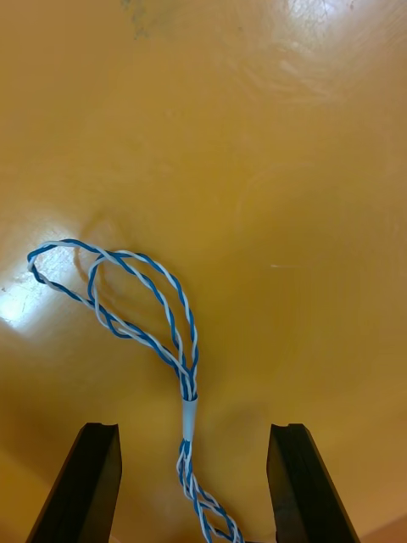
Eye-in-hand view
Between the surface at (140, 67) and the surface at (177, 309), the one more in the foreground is the surface at (140, 67).
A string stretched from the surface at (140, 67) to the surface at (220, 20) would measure one inch.
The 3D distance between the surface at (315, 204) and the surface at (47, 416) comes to five inches.
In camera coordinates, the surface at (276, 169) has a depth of four inches.
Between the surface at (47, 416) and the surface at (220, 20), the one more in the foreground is the surface at (220, 20).
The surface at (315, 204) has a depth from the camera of four inches.
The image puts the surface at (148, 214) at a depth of four inches.
